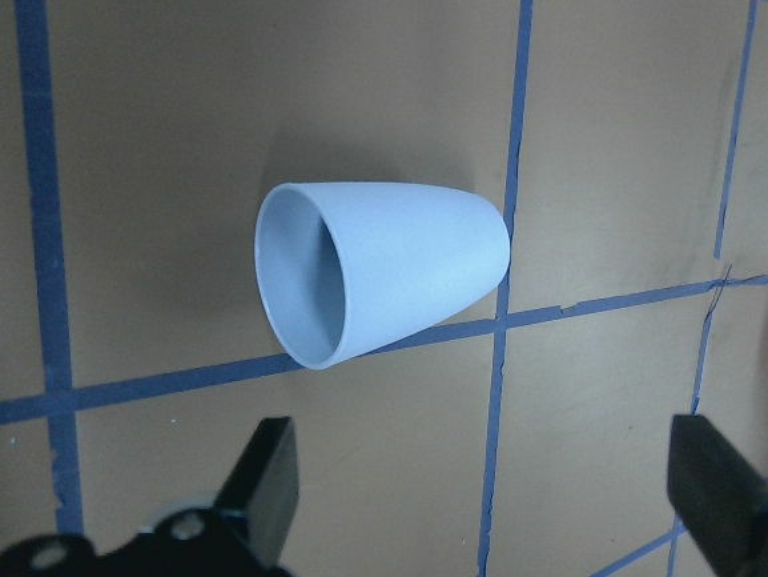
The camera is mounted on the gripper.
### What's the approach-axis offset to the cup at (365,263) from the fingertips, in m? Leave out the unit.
0.09

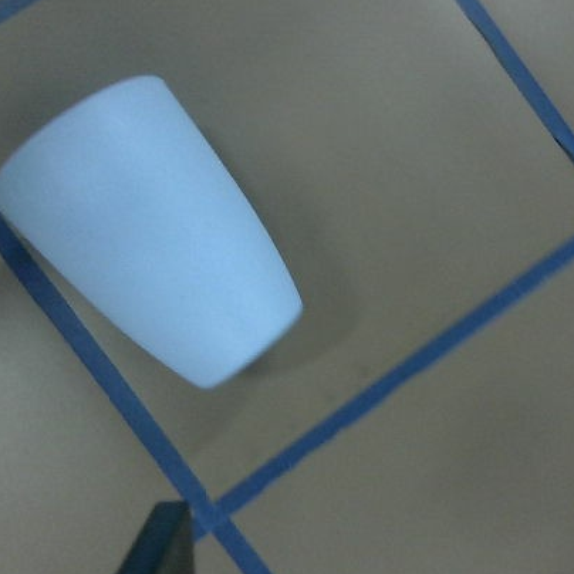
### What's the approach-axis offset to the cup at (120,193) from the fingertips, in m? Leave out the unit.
0.07

